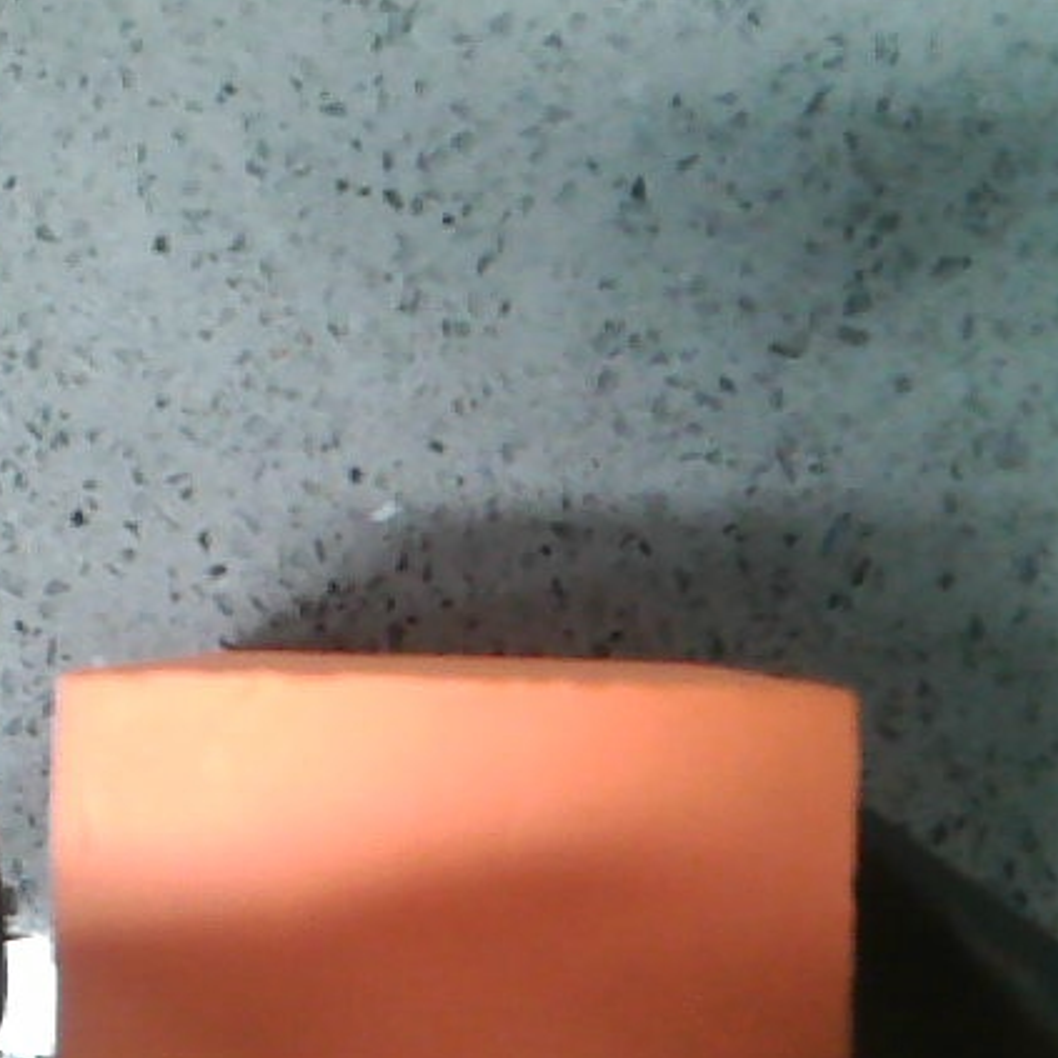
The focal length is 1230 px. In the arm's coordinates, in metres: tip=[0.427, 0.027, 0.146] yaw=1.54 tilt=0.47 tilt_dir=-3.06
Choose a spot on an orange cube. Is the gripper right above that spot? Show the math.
Orange cube: at (453, 916)
Spot straight below the gripper: (426, 902)
Offset right in the image ≈ 0.004 m
Offset up in the image ≈ 0.003 m
Image right, in the arm's axes = (cos(yaw), sin(yaw)) = (cos(1.54), sin(1.54)) = (0.031, 1.000)
Image up, in the arm's axes = (-sin(yaw), cos(yaw)) = (-1.000, 0.031)
Move = offset right × image right + offset up × image up = 0.004 × (0.031, 1.000) + 0.003 × (-1.000, 0.031) = (-0.003, 0.004) m
New position = tip + move = (0.427, 0.027) + (-0.003, 0.004) = (0.424, 0.031) m
Length of the move = √((-0.003)² + 0.004²) = 0.005 m
Lined up (within 0.02 m)? 0.005 < 0.02, so yes
